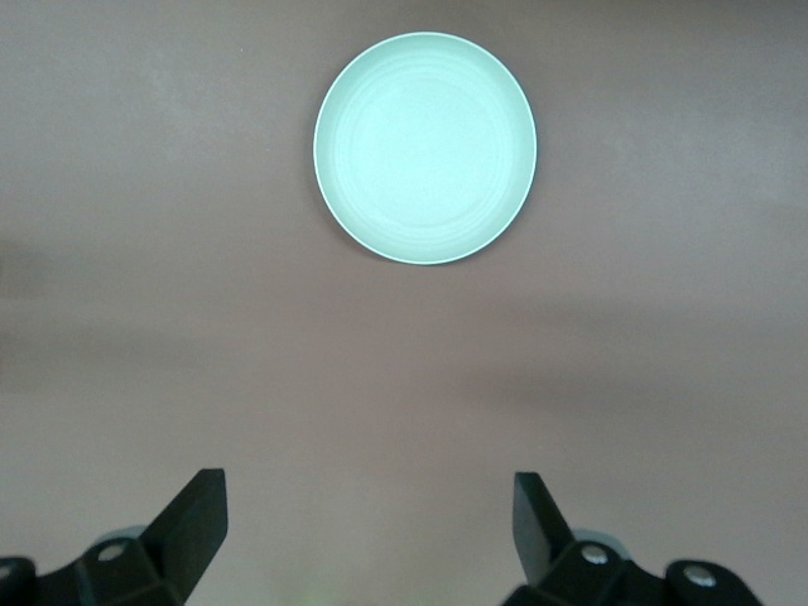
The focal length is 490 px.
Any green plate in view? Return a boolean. true
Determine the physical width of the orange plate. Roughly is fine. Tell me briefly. The camera can't see the orange plate from here.
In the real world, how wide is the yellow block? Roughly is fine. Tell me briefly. There isn't a yellow block in this view.
